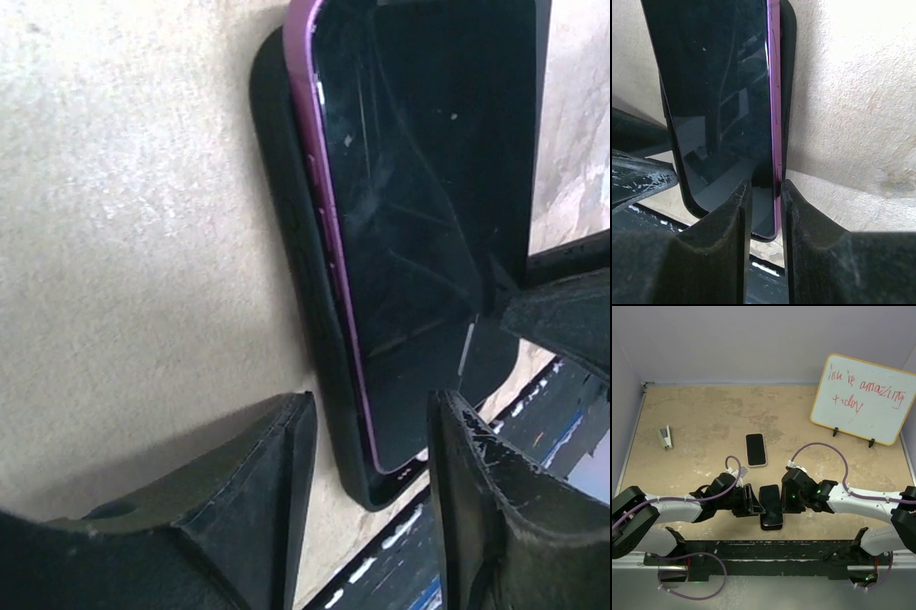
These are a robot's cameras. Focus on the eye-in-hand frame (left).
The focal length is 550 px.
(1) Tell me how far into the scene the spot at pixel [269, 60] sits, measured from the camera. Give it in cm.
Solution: It's about 10.7 centimetres away.
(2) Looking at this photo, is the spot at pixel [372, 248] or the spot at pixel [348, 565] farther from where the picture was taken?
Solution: The spot at pixel [348, 565] lies farther out.
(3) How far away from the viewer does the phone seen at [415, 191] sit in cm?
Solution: The phone seen at [415, 191] sits about 13.0 centimetres away.
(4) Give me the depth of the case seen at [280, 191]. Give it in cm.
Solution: About 12.1 centimetres.
